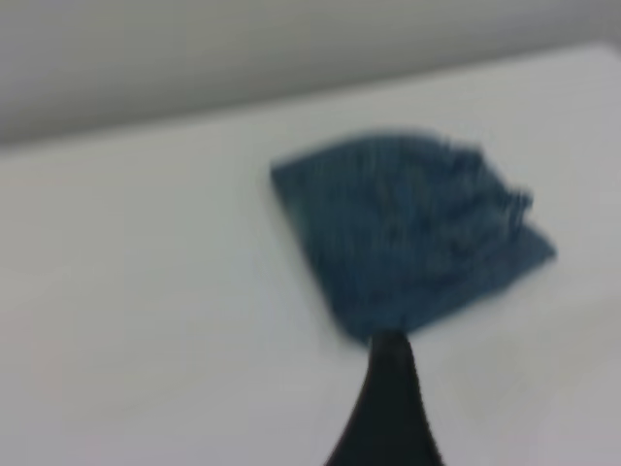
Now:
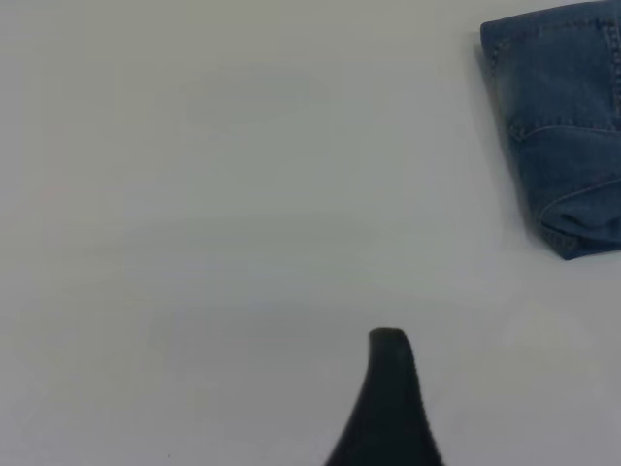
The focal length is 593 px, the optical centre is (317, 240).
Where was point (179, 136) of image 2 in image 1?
[12, 350]
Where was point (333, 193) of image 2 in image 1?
[172, 371]
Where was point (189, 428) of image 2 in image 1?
out of view
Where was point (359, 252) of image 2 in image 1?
[206, 424]
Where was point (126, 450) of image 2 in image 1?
out of view
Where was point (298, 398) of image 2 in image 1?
out of view
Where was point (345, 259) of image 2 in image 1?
[194, 434]
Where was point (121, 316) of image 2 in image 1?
out of view
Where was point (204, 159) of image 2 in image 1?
[41, 369]
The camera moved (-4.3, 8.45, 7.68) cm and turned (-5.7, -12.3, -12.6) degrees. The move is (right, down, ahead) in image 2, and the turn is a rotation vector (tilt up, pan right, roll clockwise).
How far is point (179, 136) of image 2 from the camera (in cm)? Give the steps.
In image 1: (12, 350)
Lens distortion: small
With the camera's turn undone = (12, 350) rotated by (5.7, 12.3, 12.6) degrees = (151, 234)
Shift in y = 234 - 136 = 98 px
Pixels from centre = 234 - 240 = -6 px
Depth = (focal length * move down - pixels from centre * move ahead) / shift = (593 * 8.45 - (-6) * 7.68) / 98 = (5010.85 - (-46.08)) / 98 = 5056.93 / 98 = 51.6 cm
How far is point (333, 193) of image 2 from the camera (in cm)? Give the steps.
In image 1: (172, 371)
Lens distortion: small
With the camera's turn undone = (172, 371) rotated by (5.7, 12.3, 12.6) degrees = (285, 288)
Shift in y = 288 - 193 = 95 px
Pixels from centre = 288 - 240 = 48 px
Depth = (focal length * move down - pixels from centre * move ahead) / shift = (593 * 8.45 - 48 * 7.68) / 95 = (5010.85 - 368.64) / 95 = 4642.21 / 95 = 48.9 cm
